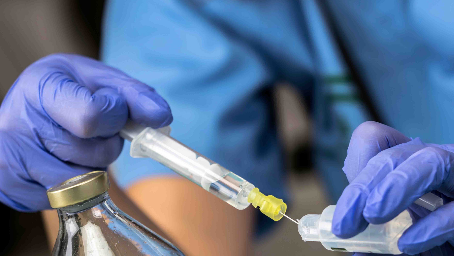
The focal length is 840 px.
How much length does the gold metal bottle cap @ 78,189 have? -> 2.9cm
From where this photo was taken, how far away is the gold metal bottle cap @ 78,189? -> 38.0cm
